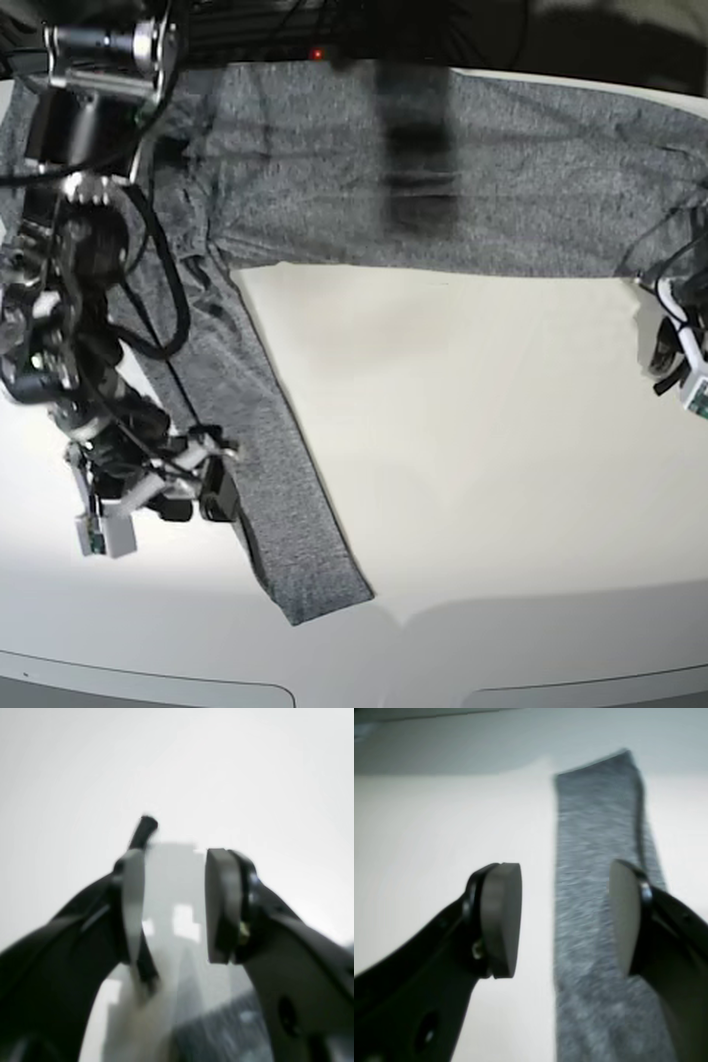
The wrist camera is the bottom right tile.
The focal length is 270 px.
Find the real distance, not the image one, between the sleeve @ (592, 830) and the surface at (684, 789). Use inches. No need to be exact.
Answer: 5 inches
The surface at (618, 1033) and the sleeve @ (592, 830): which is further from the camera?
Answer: The sleeve @ (592, 830)
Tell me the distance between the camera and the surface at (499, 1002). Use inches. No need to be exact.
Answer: 10 inches
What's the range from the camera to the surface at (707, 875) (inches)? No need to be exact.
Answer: 9 inches
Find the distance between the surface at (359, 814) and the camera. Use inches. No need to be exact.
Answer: 19 inches
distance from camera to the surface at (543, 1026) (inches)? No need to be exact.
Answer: 9 inches
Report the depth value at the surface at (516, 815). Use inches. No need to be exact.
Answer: 14 inches
